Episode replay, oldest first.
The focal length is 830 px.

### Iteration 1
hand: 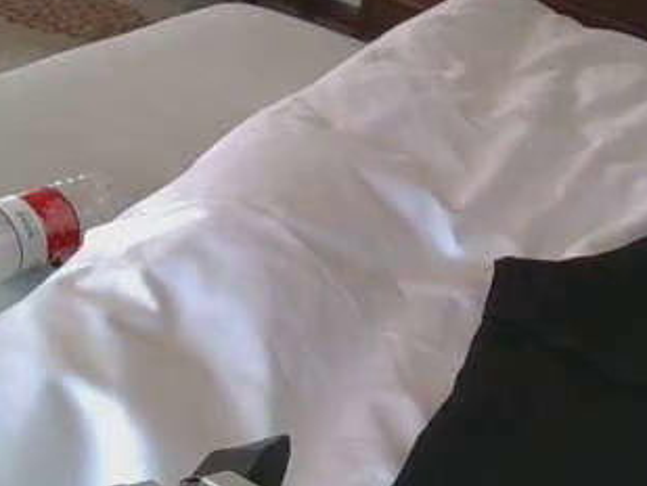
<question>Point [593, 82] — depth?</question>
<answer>Somewhere near 46.5 in.</answer>

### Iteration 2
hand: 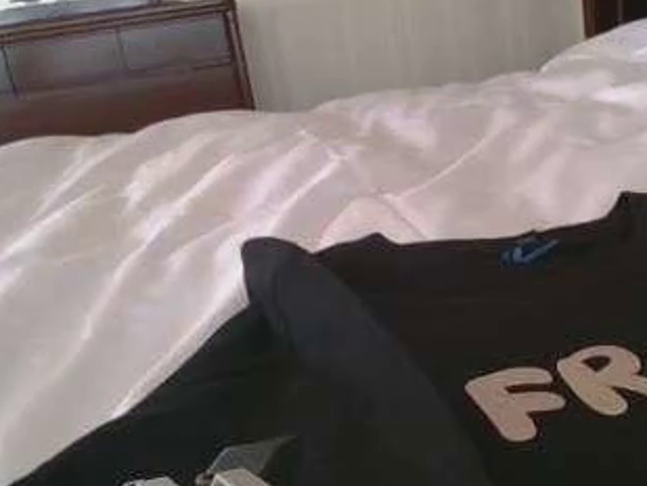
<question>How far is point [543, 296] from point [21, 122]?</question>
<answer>approx 109.0 in</answer>
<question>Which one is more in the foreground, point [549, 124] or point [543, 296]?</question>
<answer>That would be point [543, 296].</answer>

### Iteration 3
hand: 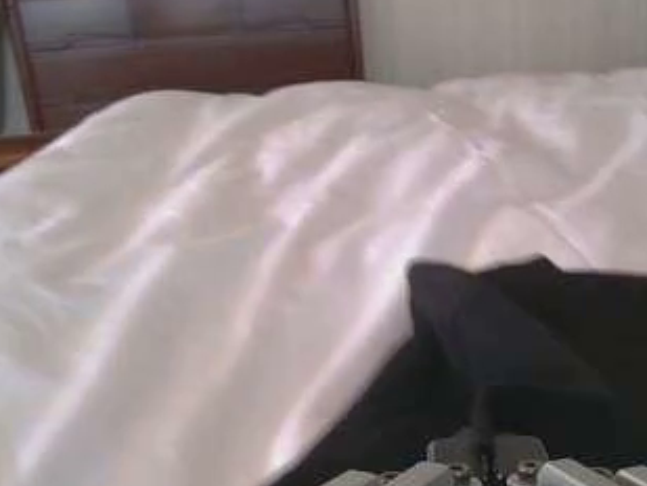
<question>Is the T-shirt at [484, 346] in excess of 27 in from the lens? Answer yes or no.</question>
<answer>no</answer>
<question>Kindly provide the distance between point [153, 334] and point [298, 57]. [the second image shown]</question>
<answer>About 124.6 in apart.</answer>

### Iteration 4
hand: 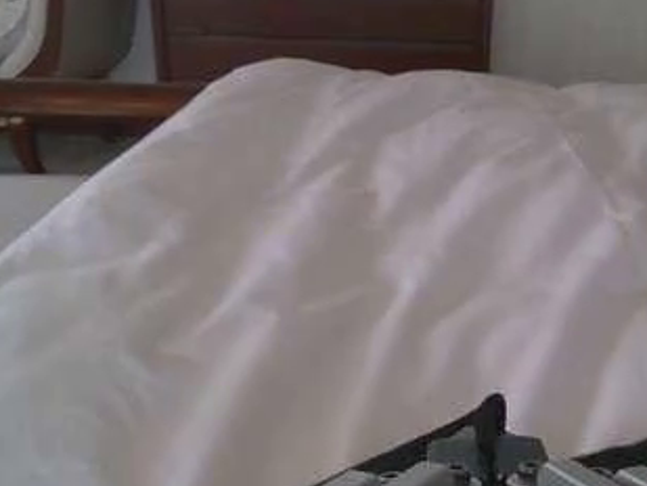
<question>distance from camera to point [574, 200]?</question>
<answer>Roughly 29.1 in from the viewpoint.</answer>
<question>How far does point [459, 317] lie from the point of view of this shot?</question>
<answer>Approximately 21.0 in.</answer>
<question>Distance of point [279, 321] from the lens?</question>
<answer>Maybe 20.4 in.</answer>
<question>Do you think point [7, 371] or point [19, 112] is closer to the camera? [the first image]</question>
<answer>Point [7, 371] is closest.</answer>
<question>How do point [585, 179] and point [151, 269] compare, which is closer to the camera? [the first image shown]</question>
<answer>Pretty sure it's point [151, 269].</answer>

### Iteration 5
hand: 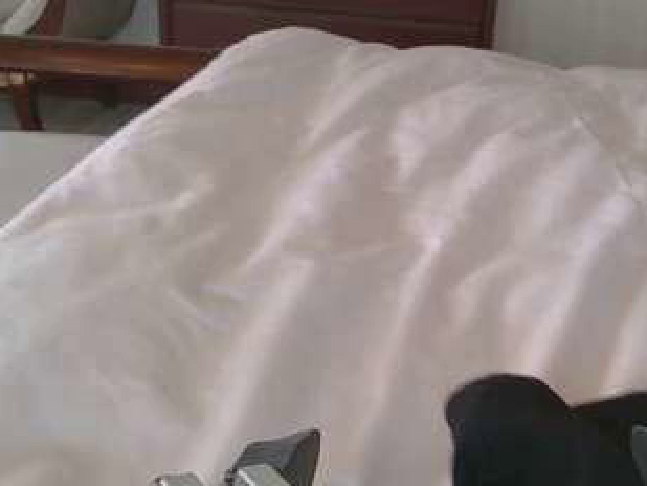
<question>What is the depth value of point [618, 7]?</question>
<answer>Maybe 127.5 in.</answer>
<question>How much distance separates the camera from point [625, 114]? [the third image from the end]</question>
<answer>Around 37.9 in.</answer>
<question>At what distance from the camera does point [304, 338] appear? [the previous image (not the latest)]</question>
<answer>Depth: 19.8 in.</answer>

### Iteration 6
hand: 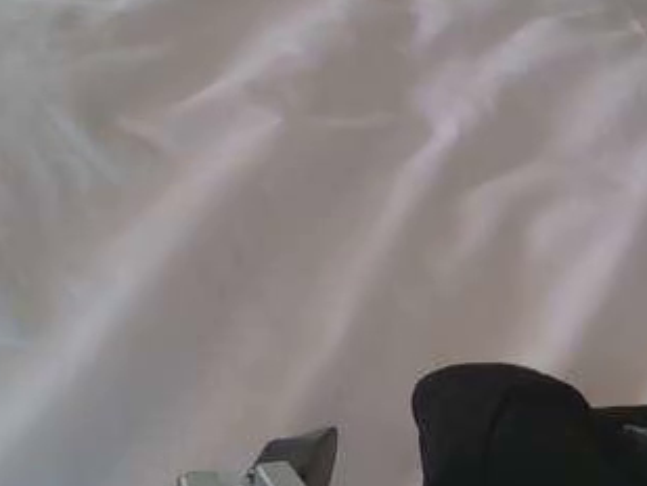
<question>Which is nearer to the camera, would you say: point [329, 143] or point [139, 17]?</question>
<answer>Point [329, 143], it seems.</answer>
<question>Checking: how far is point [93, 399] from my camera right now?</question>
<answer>Close to 9.2 in.</answer>
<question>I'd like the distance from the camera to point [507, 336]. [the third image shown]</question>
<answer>Point [507, 336] sits about 12.7 in away.</answer>
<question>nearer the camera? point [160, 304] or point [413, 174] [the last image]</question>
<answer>Point [160, 304] is nearer the lens.</answer>
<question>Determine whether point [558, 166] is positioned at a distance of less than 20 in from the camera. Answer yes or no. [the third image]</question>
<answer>no</answer>
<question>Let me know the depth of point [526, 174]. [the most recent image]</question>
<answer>Depth: 16.8 in.</answer>
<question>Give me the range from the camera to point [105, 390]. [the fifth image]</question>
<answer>Looks like 15.8 in.</answer>
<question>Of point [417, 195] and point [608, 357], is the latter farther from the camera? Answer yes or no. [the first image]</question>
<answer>no</answer>
